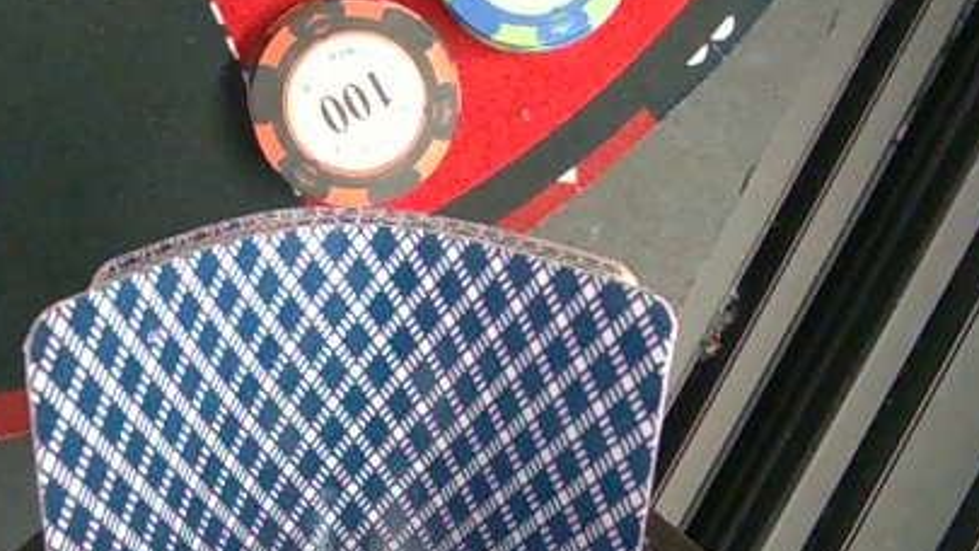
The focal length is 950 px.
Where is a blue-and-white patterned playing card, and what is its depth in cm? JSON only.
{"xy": [346, 441], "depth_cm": 8.0}
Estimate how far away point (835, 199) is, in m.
0.212
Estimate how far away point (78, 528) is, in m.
0.075
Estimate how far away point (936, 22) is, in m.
0.211
